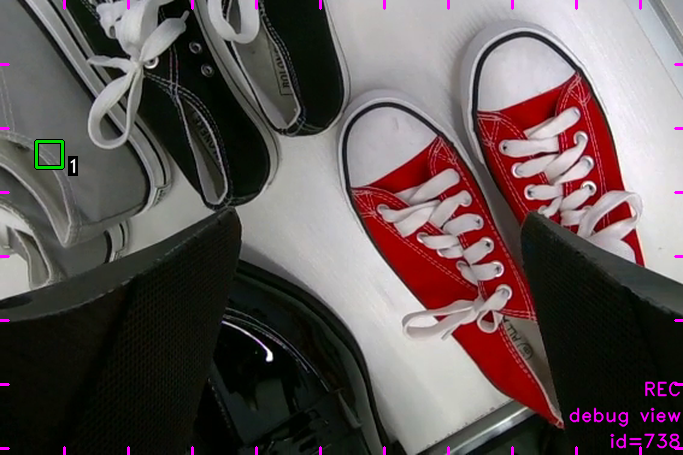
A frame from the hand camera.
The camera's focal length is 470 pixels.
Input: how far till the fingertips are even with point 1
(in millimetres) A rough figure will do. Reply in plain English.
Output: Ignoring sideways offset, point 1 is ahead of the fingertips along the approach axis by 105 mm.
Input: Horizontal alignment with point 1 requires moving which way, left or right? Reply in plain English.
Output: Relative to the end effector, point 1 falls on the left.
